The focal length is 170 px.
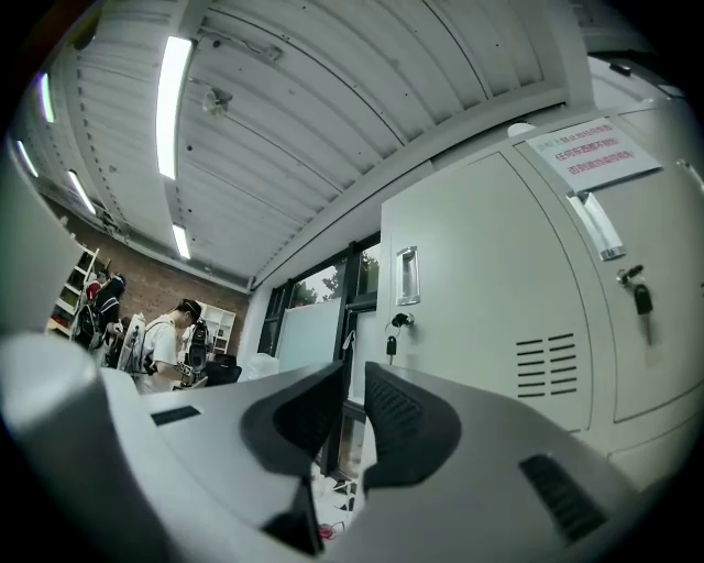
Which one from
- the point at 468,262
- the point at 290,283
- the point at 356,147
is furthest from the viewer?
the point at 290,283

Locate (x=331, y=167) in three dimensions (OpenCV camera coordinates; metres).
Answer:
(-0.216, -1.036, 1.332)

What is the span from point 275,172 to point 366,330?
1.703 metres

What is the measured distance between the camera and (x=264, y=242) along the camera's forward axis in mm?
2493

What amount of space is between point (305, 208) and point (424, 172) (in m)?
1.342

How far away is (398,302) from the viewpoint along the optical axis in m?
0.271

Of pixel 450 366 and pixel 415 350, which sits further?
pixel 415 350

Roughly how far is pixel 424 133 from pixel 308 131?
88.8 cm

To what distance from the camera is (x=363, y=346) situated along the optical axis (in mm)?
1279

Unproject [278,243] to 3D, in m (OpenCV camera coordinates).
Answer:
(-1.231, -0.613, 2.507)

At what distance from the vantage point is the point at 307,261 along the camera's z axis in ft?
7.832

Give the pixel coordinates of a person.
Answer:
(165,343)

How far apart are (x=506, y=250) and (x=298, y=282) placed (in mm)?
2920

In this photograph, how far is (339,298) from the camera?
67.97 inches

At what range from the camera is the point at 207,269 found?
10.855ft

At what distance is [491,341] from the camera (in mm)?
154

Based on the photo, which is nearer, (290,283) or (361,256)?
(361,256)

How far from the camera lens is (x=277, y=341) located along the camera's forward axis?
2574 millimetres
